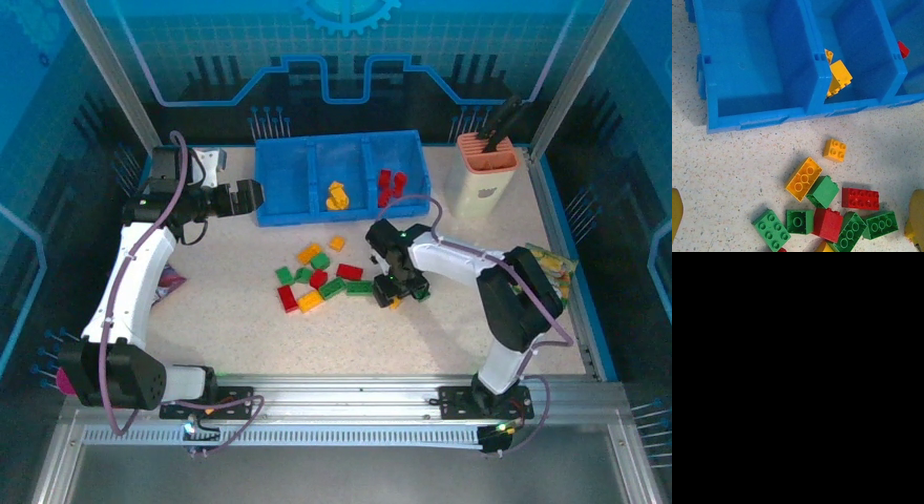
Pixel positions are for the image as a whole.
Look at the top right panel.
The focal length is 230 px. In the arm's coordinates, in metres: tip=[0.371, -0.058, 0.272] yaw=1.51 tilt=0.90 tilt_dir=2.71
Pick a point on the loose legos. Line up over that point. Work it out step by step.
Loose legos: at (826, 217)
Spot straight below the gripper: (718, 199)
Offset right in the image ≈ 0.154 m
Offset up in the image ≈ -0.026 m
Image right, in the arm's axes = (cos(yaw), sin(yaw)) = (cos(1.51), sin(1.51)) = (0.061, 0.998)
Image up, in the arm's axes = (-sin(yaw), cos(yaw)) = (-0.998, 0.061)
Move = offset right × image right + offset up × image up = 0.154 × (0.061, 0.998) + (-0.026) × (-0.998, 0.061) = (0.035, 0.152) m
Target = tip + move = (0.371, -0.058) + (0.035, 0.152) = (0.406, 0.094) m
Length of the move = √(0.035² + 0.152²) = 0.156 m
Lined up before the move (within 0.02 m)? 0.156 ≥ 0.02, so no
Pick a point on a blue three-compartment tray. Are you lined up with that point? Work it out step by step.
Blue three-compartment tray: at (750, 53)
Spot straight below the gripper: (718, 199)
Offset right in the image ≈ 0.026 m
Offset up in the image ≈ 0.240 m
Image right, in the arm's axes = (cos(yaw), sin(yaw)) = (cos(1.51), sin(1.51)) = (0.061, 0.998)
Image up, in the arm's axes = (-sin(yaw), cos(yaw)) = (-0.998, 0.061)
Move = offset right × image right + offset up × image up = 0.026 × (0.061, 0.998) + 0.240 × (-0.998, 0.061) = (-0.238, 0.041) m
Target = tip + move = (0.371, -0.058) + (-0.238, 0.041) = (0.133, -0.017) m
Length of the move = √((-0.238)² + 0.041²) = 0.242 m
Lined up (within 0.02 m)? 0.242 ≥ 0.02, so no
